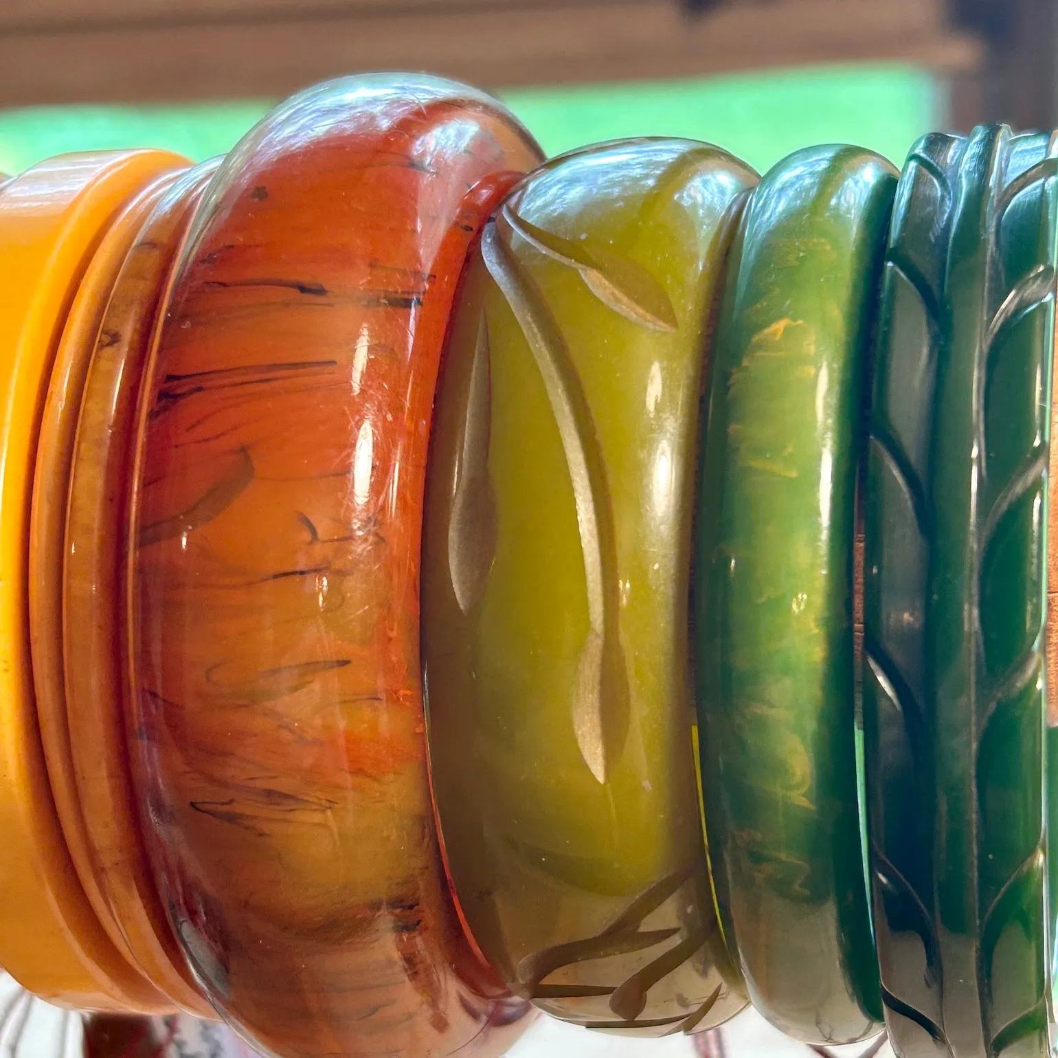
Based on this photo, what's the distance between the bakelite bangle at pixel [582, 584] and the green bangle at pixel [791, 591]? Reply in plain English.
Just about 18 mm.

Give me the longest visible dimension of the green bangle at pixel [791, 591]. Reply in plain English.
Roughly 76 mm at its longest.

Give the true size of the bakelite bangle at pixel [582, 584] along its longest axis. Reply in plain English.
It comes to about 78 mm.

